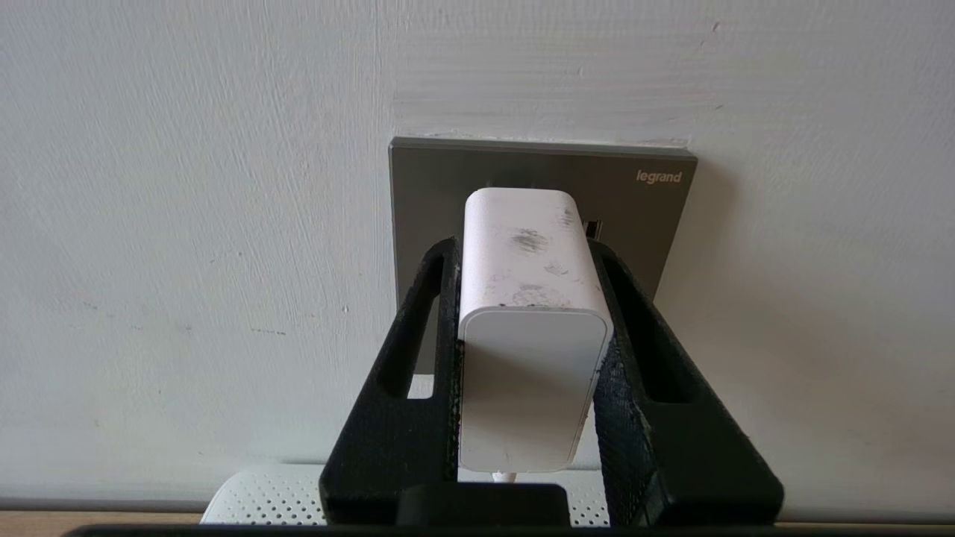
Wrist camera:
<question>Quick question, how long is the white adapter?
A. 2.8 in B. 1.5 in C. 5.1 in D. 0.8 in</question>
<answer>A</answer>
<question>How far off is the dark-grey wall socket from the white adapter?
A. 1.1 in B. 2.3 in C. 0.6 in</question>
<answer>B</answer>
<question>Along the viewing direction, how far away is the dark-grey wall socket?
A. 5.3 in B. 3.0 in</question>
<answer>A</answer>
